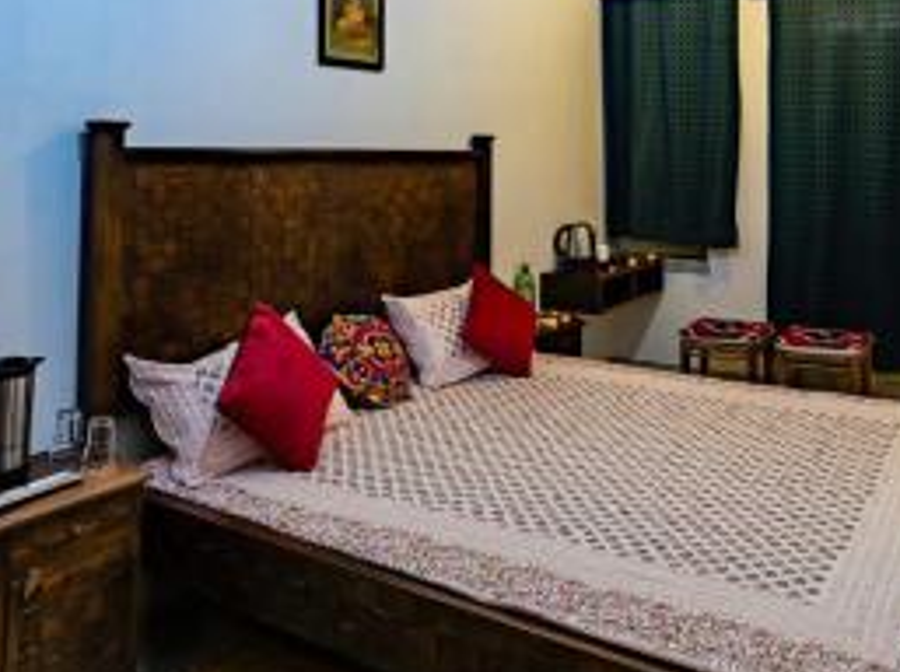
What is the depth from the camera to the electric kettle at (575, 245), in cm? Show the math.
Edge pixels: (576, 221), (575, 269)
Actual size across the line of sight ≈ 25.9 cm
Size in pixels = √((576 - 575)² + (269 - 221)²) = 48 px
Focal length ≈ 900 px
Distance = focal length · actual size / size in pixels = 900 · 25.9 / 48 = 485.6 cm
